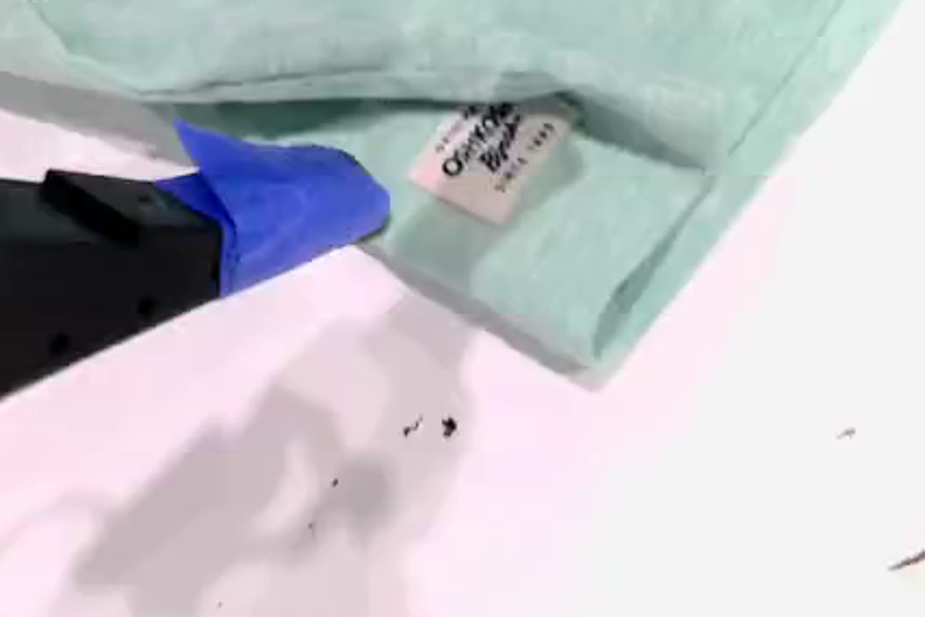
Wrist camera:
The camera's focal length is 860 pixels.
The real-world width of the white label is close to 0.019 m.
In this image, the depth of the white label is roughly 0.123 m.
